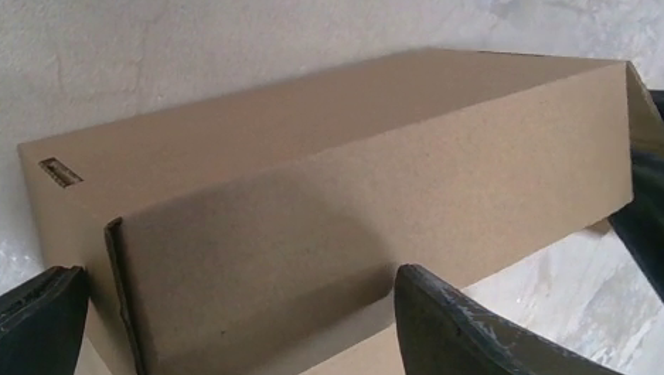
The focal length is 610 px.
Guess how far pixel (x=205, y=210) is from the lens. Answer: 0.122 m.
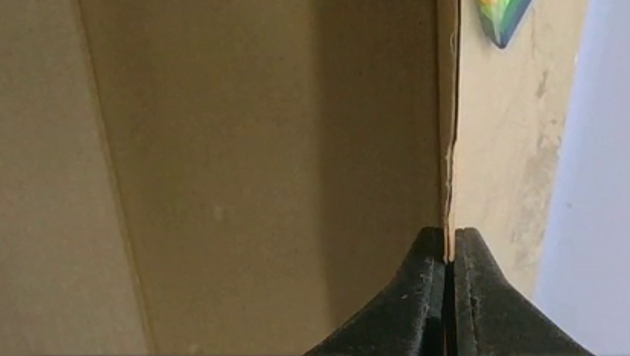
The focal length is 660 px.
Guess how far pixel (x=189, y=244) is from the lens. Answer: 0.223 m.
